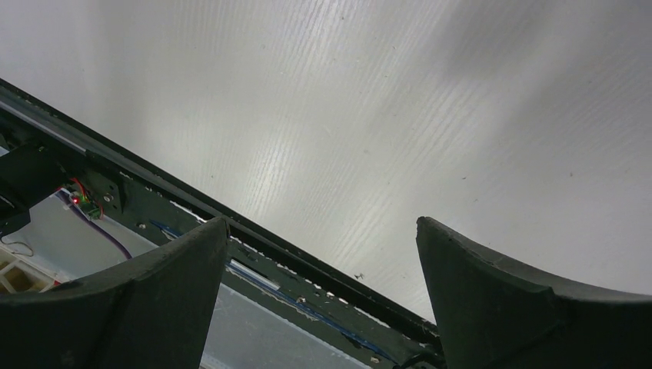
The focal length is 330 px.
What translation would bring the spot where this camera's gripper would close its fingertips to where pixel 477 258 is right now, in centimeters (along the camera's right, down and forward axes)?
(4.5, 0.4, -5.5)

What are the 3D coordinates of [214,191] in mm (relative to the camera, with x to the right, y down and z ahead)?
(-115, 6, 345)

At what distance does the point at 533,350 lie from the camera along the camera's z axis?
0.220 feet

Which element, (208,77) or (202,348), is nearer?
(202,348)

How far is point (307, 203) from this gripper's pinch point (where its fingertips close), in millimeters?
153

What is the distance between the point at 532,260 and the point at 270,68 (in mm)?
241

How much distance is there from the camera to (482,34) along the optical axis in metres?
0.17

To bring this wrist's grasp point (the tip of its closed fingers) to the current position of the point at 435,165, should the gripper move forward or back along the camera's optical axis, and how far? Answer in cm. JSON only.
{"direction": "forward", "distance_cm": 8.1}

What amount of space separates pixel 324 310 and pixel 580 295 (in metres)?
0.37

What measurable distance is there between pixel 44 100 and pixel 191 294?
1.243ft

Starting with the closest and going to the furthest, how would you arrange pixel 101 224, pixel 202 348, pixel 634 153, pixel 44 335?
pixel 44 335 → pixel 202 348 → pixel 634 153 → pixel 101 224

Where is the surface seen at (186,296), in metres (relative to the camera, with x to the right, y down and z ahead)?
(-0.044, 0.035, 0.105)

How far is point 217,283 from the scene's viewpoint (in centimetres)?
13.5

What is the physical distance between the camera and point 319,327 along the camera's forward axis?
1.429ft

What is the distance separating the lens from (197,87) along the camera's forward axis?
0.873 ft

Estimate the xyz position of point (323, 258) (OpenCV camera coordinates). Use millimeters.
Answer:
(-1, 76, 345)

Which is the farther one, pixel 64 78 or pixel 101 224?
pixel 101 224

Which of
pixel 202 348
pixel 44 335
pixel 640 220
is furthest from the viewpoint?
pixel 640 220

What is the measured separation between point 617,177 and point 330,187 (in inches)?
7.36

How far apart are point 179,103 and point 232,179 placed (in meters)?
0.08

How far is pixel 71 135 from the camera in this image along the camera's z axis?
0.38 metres

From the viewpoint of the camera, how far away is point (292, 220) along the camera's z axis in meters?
0.33

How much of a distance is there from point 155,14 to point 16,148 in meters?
0.29

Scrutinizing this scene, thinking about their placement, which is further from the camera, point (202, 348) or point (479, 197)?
point (479, 197)

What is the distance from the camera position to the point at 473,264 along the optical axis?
93mm

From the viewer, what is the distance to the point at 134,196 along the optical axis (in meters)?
0.40

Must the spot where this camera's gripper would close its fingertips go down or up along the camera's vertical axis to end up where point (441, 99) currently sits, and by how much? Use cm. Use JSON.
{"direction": "up", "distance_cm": 6.9}
